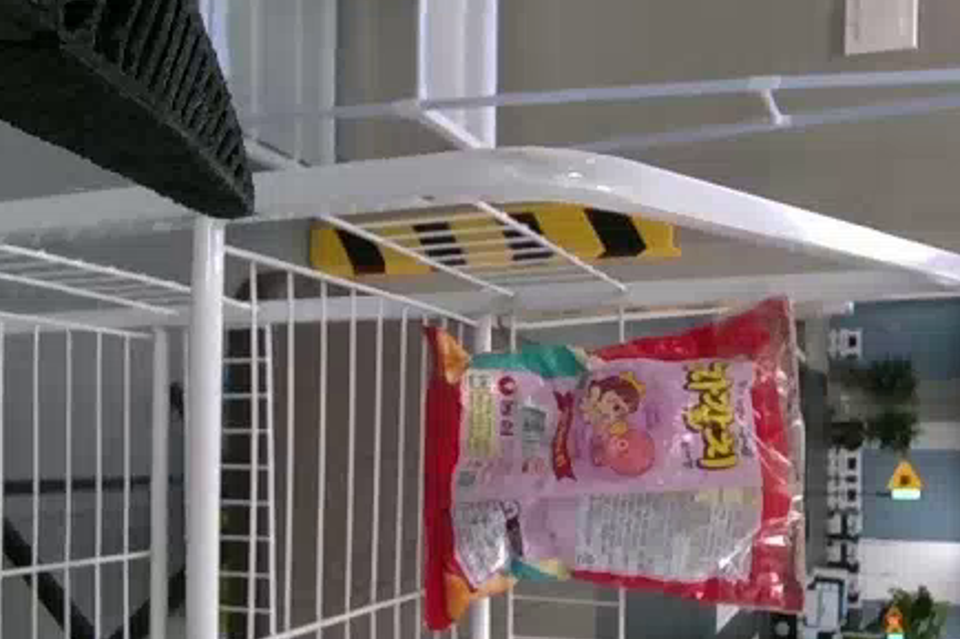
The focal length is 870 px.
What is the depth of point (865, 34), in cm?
147.7
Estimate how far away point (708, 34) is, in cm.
157.7
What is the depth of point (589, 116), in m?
1.64
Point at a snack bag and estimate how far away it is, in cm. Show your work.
Location: (638, 465)
Edge pixels: (427, 472), (800, 453)
Apparent size = √((800 − 427)² + (472 − 453)²) = 373 px
Actual size ≈ 21.3 cm
Depth = focal length × actual size ÷ apparent size = 870 × 21.3 ÷ 373 = 49.7 cm
